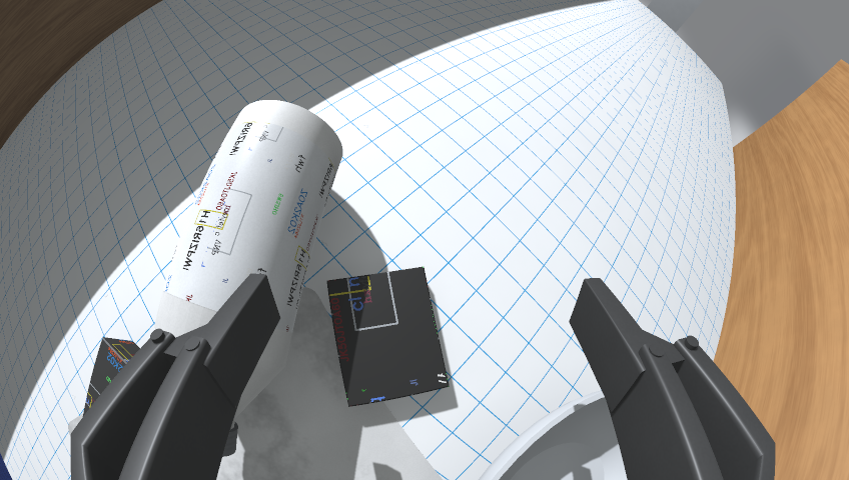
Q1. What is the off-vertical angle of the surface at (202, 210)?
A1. ~69 deg

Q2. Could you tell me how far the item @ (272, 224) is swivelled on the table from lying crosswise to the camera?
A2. ~81 deg

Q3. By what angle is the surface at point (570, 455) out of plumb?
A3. ~90 deg

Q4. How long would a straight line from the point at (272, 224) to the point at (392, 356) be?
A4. ~89 mm

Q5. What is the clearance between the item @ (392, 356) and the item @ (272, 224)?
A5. ~13 mm

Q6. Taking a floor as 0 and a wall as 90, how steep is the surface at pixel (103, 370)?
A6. ~0 deg

